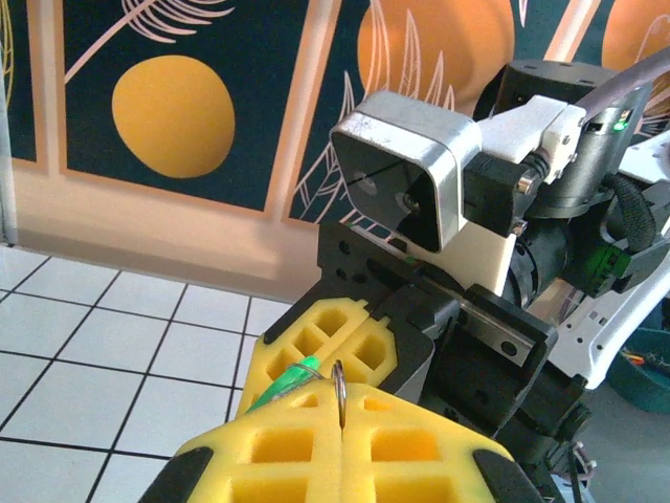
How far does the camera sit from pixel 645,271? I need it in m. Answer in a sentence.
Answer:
Relative to the camera, pixel 645,271 sits at a depth of 0.241 m.
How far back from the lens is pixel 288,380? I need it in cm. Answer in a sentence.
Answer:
The z-distance from the camera to pixel 288,380 is 13.0 cm.
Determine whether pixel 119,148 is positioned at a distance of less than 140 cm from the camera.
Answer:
yes
